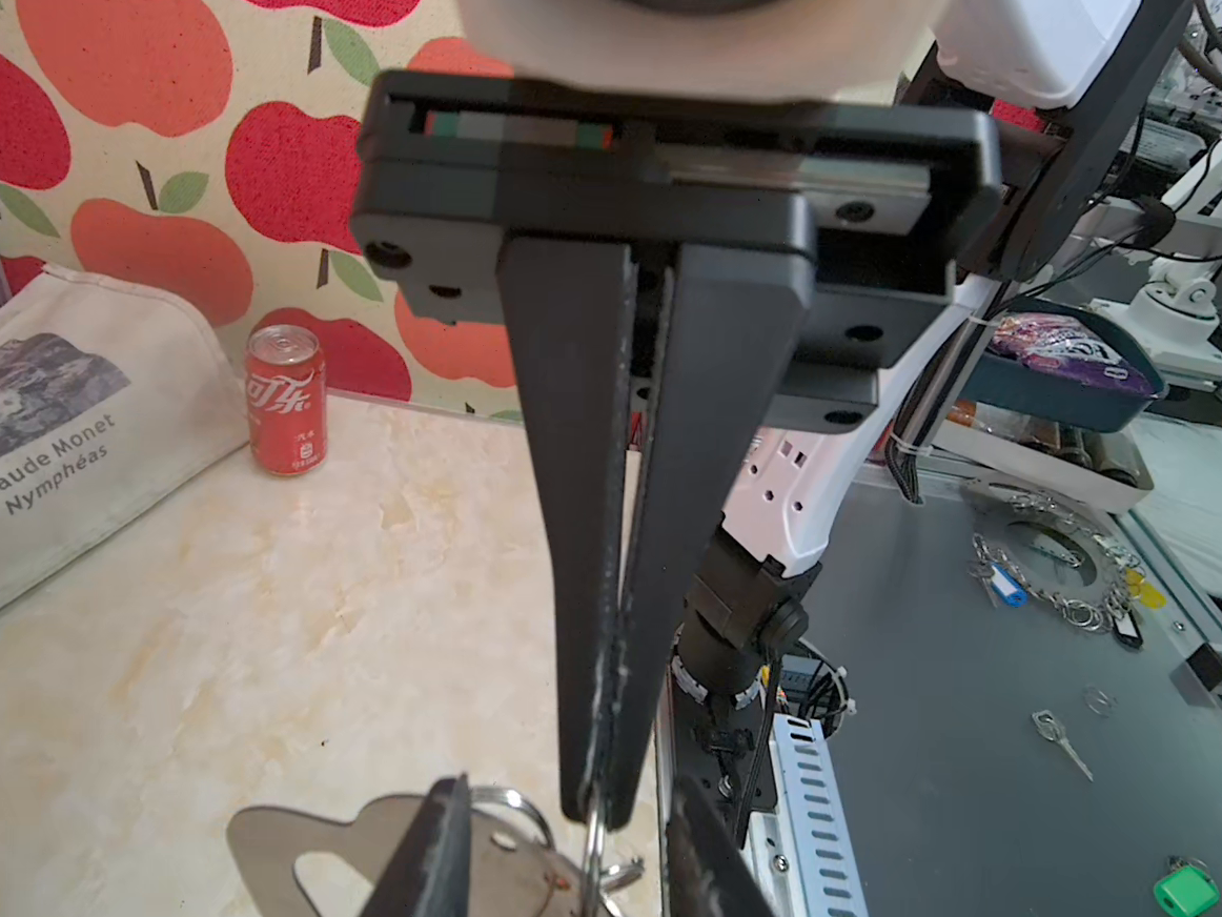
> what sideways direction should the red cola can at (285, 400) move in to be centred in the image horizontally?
right
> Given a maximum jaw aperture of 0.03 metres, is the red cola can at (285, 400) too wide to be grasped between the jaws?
yep
